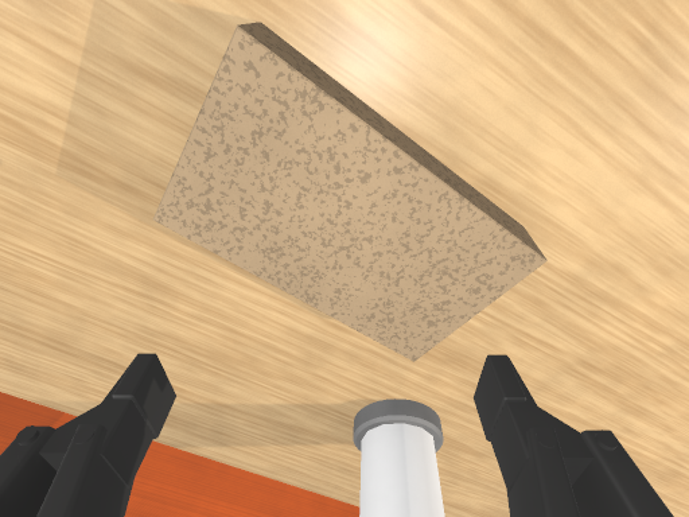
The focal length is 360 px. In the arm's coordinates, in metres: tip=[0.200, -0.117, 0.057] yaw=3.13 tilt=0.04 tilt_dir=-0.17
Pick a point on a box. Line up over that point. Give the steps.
Box: pixel (338, 202)
Spot straight below the gripper: (340, 233)
Gap right in the image ≈ -0.001 m
Gap up in the image ≈ 0.019 m
Image right, in the arm's axes = (cos(yaw), sin(yaw)) = (cos(3.13), sin(3.13)) = (-1.000, 0.012)
Image up, in the arm's axes = (-sin(yaw), cos(yaw)) = (-0.012, -1.000)
Move = gap right × image right + gap up × image up = -0.001 × (-1.000, 0.012) + 0.019 × (-0.012, -1.000) = (0.001, -0.019) m
New position = tip + move = (0.200, -0.117) + (0.001, -0.019) = (0.201, -0.136) m
Length of the move = √(0.001² + (-0.019)²) = 0.019 m
Lined up before moving (within 0.02 m)? 0.019 < 0.02, so yes
